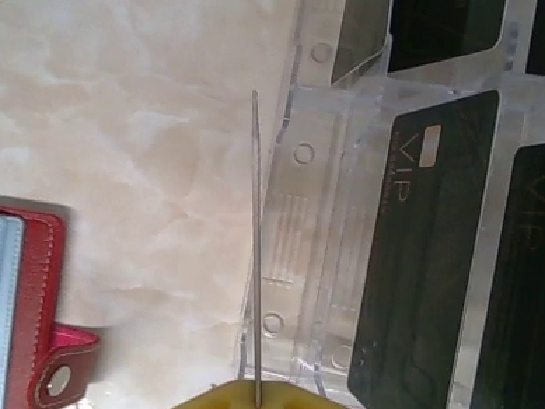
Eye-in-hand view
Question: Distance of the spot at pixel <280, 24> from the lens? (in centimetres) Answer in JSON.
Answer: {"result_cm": 20.0}

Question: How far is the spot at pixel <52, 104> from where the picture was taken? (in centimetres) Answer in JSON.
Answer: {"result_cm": 20.6}

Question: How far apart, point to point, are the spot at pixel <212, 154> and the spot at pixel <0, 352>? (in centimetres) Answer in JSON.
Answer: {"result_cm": 10.7}

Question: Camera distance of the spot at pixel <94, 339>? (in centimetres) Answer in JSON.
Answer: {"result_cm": 19.9}

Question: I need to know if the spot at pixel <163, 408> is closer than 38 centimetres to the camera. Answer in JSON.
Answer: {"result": true}

